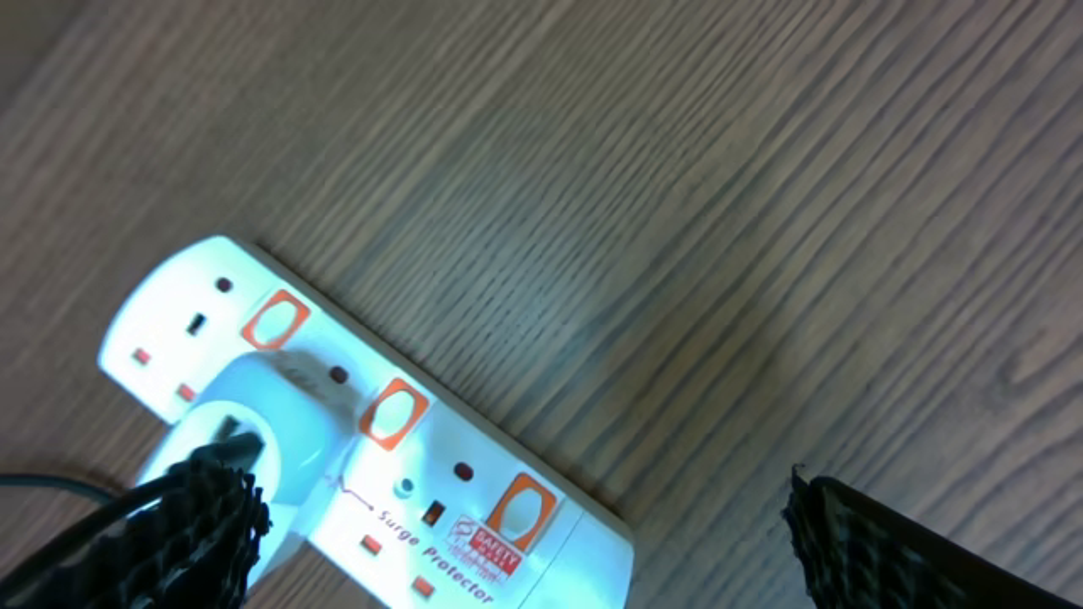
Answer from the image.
1. check: width of the orange switch @ (520, 516) < 28 mm?
(a) Yes
(b) No
a
2. what depth is the orange switch @ (520, 516) at
(a) 182 mm
(b) 81 mm
(c) 121 mm
a
